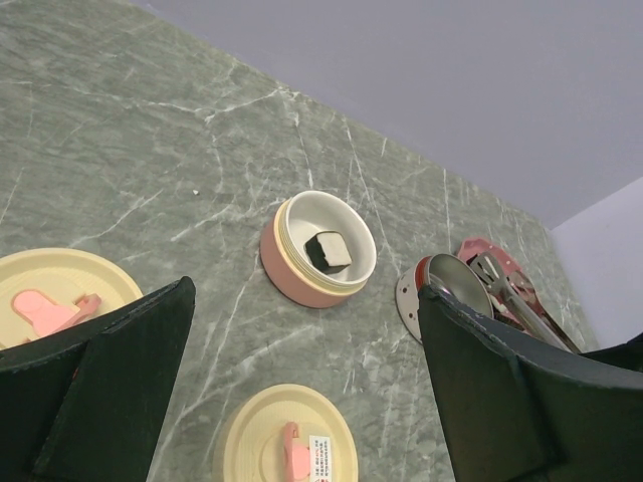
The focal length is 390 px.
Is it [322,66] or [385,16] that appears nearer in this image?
[385,16]

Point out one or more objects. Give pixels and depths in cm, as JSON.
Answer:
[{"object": "cream bowl", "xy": [291, 266], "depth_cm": 36.2}, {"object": "lids", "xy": [291, 442], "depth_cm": 29.8}]

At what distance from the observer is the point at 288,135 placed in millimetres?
539

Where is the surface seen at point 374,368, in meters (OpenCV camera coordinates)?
(0.056, 0.129, 0.408)

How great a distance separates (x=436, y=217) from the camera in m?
0.647

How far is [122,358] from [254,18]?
1.808 feet

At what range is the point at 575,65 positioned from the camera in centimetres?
60.9

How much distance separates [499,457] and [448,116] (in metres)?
0.677

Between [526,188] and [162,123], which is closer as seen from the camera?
[162,123]

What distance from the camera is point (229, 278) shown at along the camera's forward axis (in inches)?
14.49

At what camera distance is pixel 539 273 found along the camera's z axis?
758 mm

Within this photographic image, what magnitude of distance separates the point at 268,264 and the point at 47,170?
20.4 centimetres

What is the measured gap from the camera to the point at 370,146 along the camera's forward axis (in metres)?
0.648

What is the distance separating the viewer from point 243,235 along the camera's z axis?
404mm

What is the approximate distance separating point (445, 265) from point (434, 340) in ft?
1.307

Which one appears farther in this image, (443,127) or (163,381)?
(443,127)

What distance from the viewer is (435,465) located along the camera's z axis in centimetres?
38.6

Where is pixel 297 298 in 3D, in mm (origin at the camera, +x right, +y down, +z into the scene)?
(-21, 54, 383)
